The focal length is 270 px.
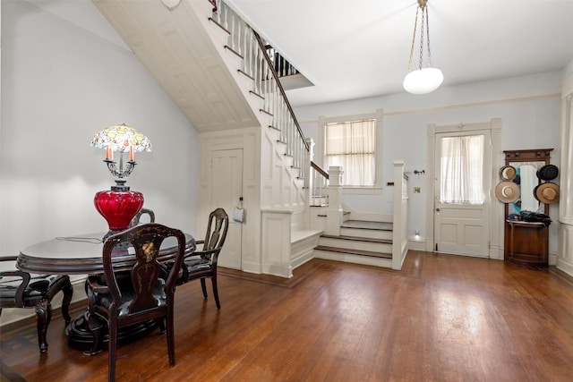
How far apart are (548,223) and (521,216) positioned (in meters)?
0.36

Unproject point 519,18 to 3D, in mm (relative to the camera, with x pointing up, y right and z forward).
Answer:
(2200, 2970, 3416)

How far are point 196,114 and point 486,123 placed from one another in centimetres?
544

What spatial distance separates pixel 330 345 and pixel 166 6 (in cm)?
377

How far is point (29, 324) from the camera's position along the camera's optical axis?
98.0 inches

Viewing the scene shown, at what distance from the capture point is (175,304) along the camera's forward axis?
2.98m

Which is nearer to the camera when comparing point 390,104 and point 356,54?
point 356,54

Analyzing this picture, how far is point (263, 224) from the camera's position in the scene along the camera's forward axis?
4.12 metres

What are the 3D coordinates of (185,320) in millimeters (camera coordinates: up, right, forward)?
(-1264, -980, 2611)

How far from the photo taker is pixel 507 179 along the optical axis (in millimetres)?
5035

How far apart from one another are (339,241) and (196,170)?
291 cm

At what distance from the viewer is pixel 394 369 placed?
1.93 m

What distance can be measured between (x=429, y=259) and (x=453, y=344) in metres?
3.03

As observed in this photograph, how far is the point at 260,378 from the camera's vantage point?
1.82m

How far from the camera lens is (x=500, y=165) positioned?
5.14 m

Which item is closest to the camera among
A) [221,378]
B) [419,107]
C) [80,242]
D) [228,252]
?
[221,378]

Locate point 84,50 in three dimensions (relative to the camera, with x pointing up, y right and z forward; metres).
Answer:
(1.62, -2.33, 3.09)

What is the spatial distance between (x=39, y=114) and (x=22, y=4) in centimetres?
106

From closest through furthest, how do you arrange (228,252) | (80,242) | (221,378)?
(221,378), (80,242), (228,252)

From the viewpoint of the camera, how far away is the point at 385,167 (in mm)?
6121

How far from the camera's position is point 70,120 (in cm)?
297

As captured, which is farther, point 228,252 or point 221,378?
point 228,252

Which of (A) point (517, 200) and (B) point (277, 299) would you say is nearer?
(B) point (277, 299)
